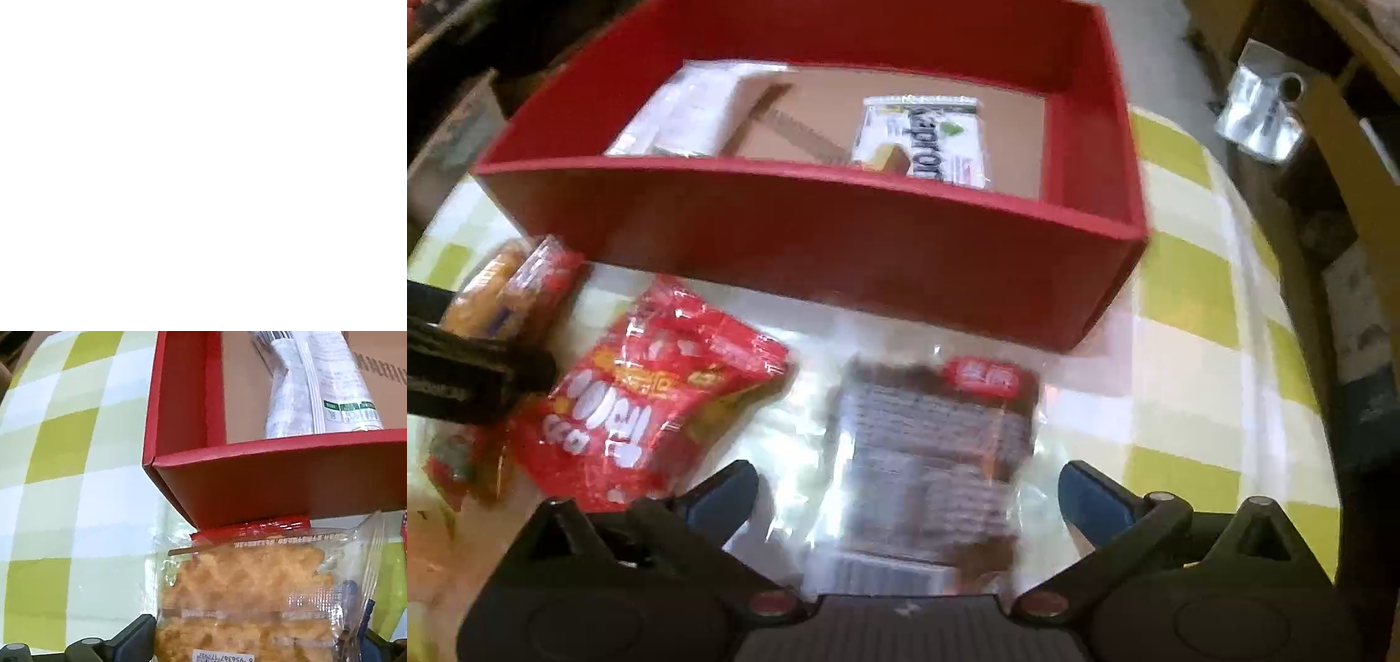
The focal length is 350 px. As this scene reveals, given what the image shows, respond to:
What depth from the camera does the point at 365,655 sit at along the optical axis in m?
0.102

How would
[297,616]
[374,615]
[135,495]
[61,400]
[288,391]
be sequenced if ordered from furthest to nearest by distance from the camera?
[61,400] > [135,495] > [288,391] > [374,615] > [297,616]

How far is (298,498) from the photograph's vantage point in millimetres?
150

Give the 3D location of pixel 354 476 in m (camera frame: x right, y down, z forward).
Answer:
(0.060, -0.009, 0.131)

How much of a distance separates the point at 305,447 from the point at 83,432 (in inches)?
6.94

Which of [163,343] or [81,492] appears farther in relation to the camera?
[81,492]

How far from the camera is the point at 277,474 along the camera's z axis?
0.131 m

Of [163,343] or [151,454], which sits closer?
[151,454]

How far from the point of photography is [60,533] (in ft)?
0.678

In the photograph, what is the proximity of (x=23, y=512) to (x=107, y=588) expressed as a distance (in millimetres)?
94

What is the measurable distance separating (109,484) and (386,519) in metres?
0.161

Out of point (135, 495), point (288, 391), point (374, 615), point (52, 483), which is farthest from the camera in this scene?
point (52, 483)

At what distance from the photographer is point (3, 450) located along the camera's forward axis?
0.845 feet

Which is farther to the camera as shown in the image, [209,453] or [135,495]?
[135,495]

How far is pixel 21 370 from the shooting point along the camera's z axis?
0.306m

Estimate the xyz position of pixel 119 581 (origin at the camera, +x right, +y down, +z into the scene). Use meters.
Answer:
(-0.047, 0.045, 0.183)

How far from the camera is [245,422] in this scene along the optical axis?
0.672ft

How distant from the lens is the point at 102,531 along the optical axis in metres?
0.199

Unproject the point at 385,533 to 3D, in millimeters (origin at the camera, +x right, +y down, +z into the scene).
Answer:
(92, 17, 159)

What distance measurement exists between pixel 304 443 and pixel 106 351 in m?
0.227

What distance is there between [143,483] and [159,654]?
106 mm

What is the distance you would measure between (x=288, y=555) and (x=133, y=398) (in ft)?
0.540

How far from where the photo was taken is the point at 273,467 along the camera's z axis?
12.6 centimetres
